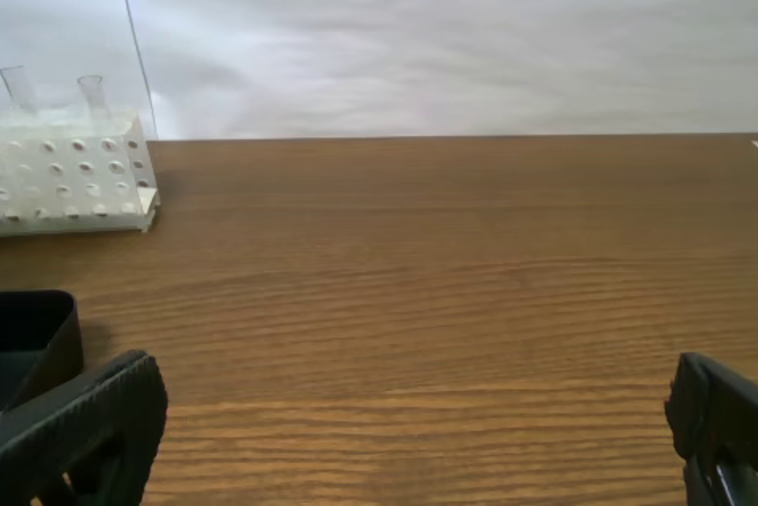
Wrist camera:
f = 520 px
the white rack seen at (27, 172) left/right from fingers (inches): left 12.6
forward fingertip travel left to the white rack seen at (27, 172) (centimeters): 26.9
